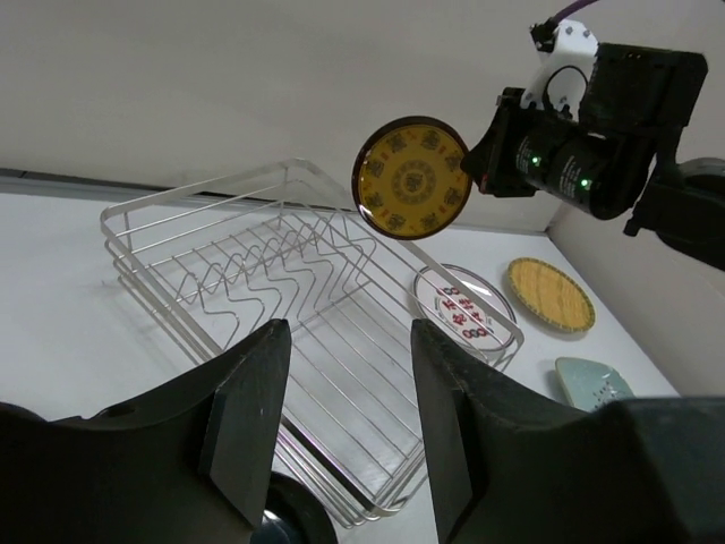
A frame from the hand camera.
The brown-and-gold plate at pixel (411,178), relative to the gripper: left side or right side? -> Right.
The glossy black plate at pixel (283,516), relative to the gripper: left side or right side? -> Left.
